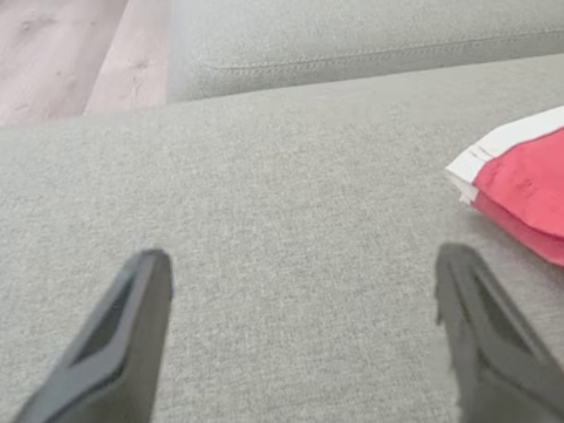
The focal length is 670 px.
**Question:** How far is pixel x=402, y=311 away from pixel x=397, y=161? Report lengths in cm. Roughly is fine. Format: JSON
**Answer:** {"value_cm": 12}

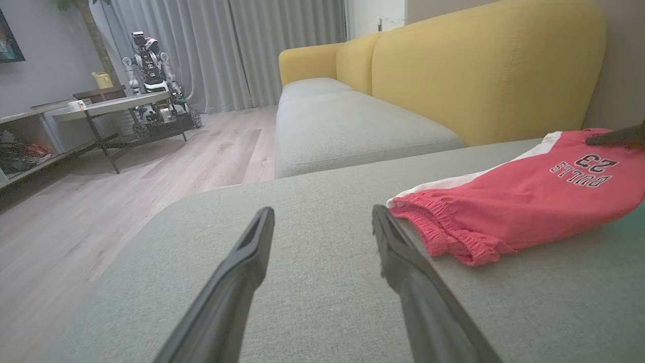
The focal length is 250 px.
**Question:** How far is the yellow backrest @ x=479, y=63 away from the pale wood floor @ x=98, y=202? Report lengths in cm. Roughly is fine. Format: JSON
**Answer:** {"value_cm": 192}

